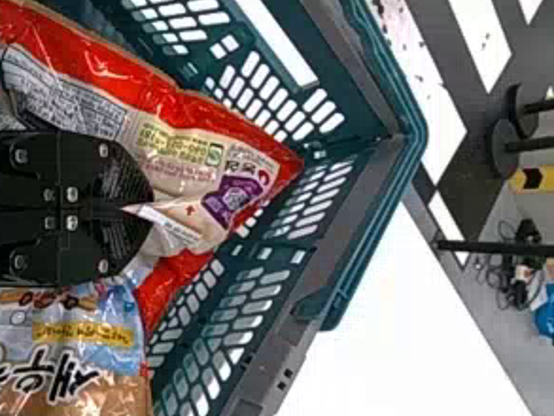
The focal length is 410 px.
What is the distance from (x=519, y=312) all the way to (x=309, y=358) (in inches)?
96.12

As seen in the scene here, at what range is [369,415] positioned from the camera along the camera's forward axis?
42.5 cm

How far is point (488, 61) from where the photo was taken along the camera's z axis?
216.5 cm

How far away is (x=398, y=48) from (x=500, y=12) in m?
1.031

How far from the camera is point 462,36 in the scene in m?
1.998

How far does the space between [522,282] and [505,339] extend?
0.330m

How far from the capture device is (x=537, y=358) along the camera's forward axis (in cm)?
250.8

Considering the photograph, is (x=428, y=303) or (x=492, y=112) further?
(x=492, y=112)

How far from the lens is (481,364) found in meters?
0.568

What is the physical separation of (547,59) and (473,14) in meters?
0.966

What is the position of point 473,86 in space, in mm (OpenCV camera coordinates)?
(1001, -621, 2063)

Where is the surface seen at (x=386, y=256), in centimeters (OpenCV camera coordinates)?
(12.0, 5.3, 44.5)

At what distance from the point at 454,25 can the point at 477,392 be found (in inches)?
74.68

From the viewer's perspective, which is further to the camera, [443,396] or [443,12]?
[443,12]

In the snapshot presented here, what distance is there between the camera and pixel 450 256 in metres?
1.907

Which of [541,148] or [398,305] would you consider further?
[541,148]

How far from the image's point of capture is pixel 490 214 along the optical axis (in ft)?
7.077

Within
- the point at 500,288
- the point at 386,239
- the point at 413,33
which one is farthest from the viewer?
the point at 500,288

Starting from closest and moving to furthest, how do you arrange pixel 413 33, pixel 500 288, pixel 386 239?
pixel 386 239 → pixel 413 33 → pixel 500 288

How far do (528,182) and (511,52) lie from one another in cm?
77.3

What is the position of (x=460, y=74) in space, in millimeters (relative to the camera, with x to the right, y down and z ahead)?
(899, -654, 1988)

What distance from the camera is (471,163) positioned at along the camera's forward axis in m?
2.049

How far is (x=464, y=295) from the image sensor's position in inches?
77.59
